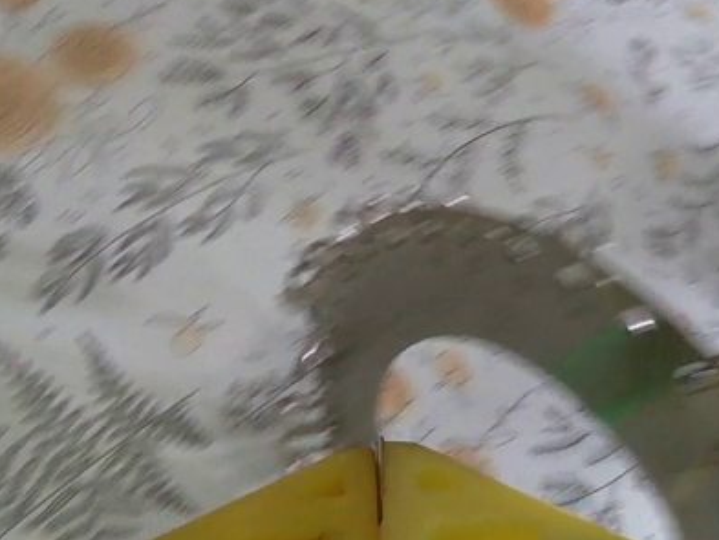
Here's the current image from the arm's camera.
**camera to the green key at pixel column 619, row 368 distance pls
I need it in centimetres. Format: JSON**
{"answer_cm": 11.2}

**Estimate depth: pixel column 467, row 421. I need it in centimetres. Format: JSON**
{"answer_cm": 24.3}

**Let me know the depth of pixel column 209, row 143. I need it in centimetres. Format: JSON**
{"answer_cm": 25.8}

